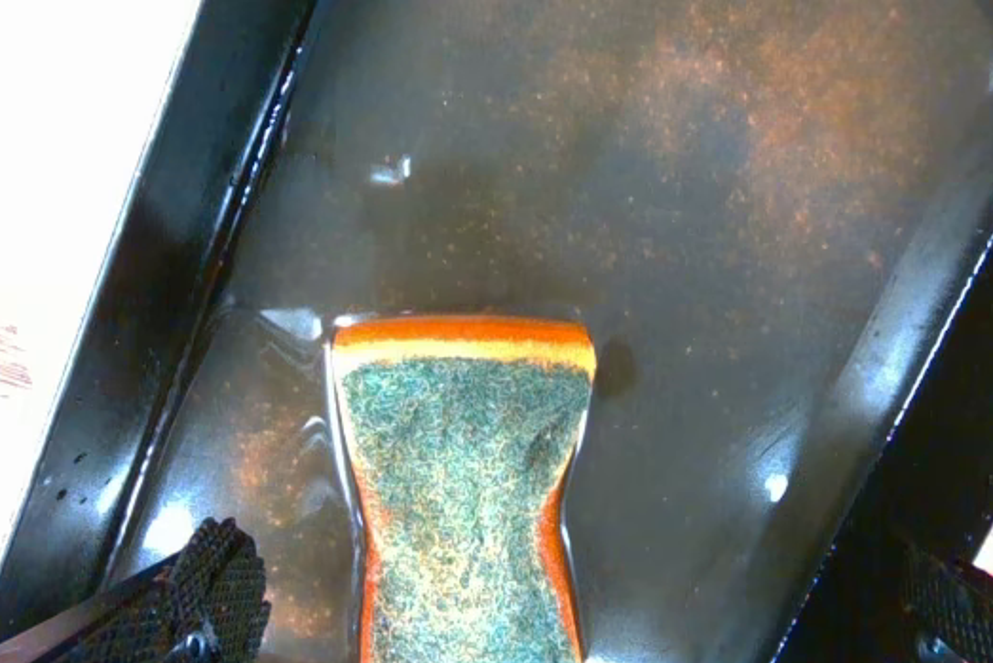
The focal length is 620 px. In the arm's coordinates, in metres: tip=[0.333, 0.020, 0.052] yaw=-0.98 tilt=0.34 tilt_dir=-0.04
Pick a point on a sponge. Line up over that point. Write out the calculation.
Sponge: pixel (460, 496)
Spot straight below the gripper: (527, 474)
Gap right in the picture ~ -0.014 m
Gap up in the picture ~ -0.005 m
Picture right, in the arm's axes = (cos(yaw), sin(yaw)) = (cos(-0.98), sin(-0.98)) = (0.557, -0.830)
Picture up, in the arm's axes = (-sin(yaw), cos(yaw)) = (0.830, 0.557)
Move = gap right * picture right + gap up * picture up = -0.014 * (0.557, -0.830) + (-0.005) * (0.830, 0.557) = (-0.012, 0.009) m
Target = tip + move = (0.333, 0.020) + (-0.012, 0.009) = (0.321, 0.029) m
Distance to move = sqrt((-0.012)**2 + 0.009**2) = 0.015 m
Lined up before the move (within 0.02 m)? 0.015 < 0.02, so yes
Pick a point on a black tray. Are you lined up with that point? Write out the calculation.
Black tray: pixel (868, 285)
Spot straight below the gripper: (527, 474)
Gap right in the picture ~ 0.095 m
Gap up in the picture ~ 0.036 m
Picture right, in the arm's axes = (cos(yaw), sin(yaw)) = (cos(-0.98), sin(-0.98)) = (0.557, -0.830)
Picture up, in the arm's axes = (-sin(yaw), cos(yaw)) = (0.830, 0.557)
Move = gap right * picture right + gap up * picture up = 0.095 * (0.557, -0.830) + 0.036 * (0.830, 0.557) = (0.083, -0.059) m
Target = tip + move = (0.333, 0.020) + (0.083, -0.059) = (0.416, -0.039) m
Distance to move = sqrt(0.083**2 + (-0.059)**2) = 0.102 m
Lined up (within 0.02 m)? 0.102 >= 0.02, so no
